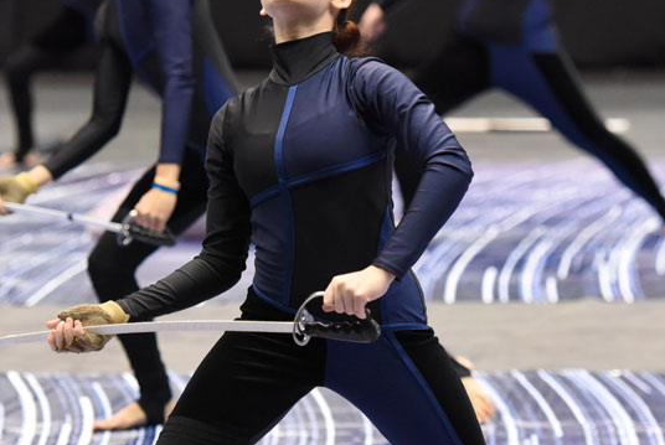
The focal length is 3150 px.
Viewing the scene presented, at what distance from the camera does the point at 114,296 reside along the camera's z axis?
27.8 feet

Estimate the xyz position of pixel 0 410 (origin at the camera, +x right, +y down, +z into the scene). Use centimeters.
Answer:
(-96, 54, 908)

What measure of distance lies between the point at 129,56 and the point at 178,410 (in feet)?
10.4

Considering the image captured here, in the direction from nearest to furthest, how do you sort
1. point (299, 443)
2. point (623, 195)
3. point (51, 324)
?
point (51, 324) → point (299, 443) → point (623, 195)

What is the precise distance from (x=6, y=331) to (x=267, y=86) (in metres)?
5.05

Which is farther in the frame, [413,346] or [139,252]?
[139,252]

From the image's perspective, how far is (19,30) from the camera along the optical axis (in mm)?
30038

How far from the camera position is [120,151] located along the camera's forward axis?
66.9 ft

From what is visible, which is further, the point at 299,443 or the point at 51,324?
the point at 299,443

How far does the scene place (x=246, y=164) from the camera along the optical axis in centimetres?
575

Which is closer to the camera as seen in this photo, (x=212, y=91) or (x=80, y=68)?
(x=212, y=91)

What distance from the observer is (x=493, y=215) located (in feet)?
51.4

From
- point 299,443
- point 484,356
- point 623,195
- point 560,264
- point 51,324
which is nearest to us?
point 51,324

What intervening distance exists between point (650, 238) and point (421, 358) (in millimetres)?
8679

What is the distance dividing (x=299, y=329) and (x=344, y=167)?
0.39 metres

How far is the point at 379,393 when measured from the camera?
569 cm

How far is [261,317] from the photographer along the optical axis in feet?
19.3

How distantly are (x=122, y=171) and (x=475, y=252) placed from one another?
5147 mm

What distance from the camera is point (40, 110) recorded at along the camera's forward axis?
82.4 feet

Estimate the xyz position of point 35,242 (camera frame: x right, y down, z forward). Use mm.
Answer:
(-1333, 89, 14125)

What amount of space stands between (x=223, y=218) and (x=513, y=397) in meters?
3.48

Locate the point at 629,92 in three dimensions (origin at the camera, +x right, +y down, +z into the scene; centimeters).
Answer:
(260, -114, 2757)

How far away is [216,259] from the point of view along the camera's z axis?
5.89 metres
